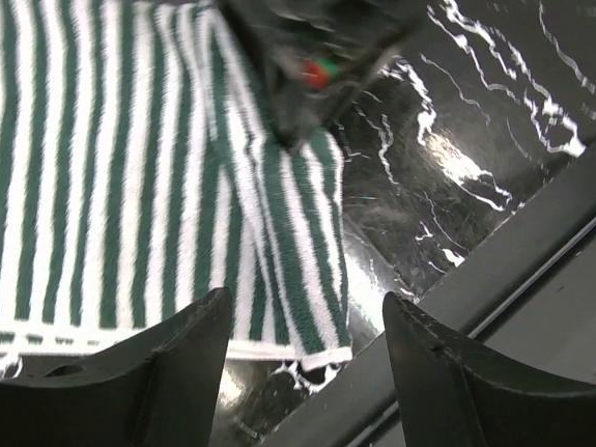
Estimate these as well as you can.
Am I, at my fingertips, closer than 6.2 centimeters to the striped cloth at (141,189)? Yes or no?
No
